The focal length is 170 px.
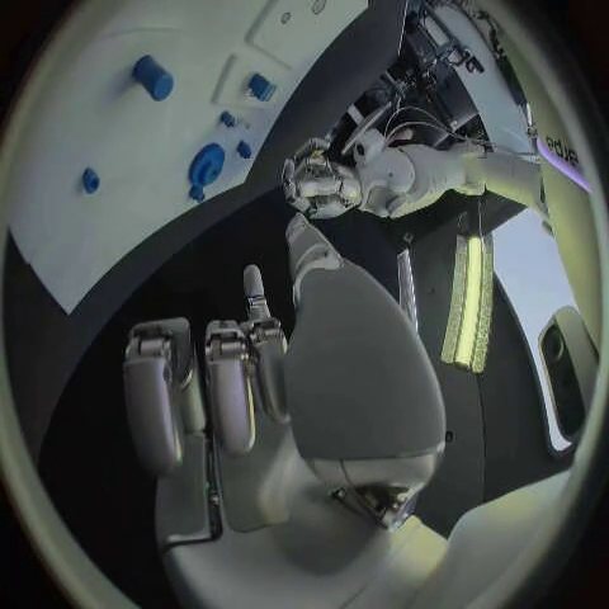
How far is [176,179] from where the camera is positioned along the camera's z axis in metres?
0.170

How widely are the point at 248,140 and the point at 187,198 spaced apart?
13.3cm

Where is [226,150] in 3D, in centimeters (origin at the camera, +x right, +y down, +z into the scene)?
(-11.7, -19.7, 21.6)

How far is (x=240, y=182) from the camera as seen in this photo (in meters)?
0.344

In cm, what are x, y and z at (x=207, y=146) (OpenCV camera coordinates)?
(-12.6, -17.2, 17.5)

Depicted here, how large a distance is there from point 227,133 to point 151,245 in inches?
7.55

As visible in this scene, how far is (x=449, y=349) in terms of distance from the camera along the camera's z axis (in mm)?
364

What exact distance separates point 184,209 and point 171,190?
0.059m

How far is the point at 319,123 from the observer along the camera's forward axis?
40.8cm

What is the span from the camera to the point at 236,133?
204mm

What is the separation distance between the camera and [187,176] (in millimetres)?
186

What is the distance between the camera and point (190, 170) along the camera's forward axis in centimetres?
18.1

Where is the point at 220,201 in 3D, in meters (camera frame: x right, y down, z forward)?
(-0.183, -0.190, 0.341)

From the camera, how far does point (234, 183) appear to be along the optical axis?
32.2cm

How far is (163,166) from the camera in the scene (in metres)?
0.135

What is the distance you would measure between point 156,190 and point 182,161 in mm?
43
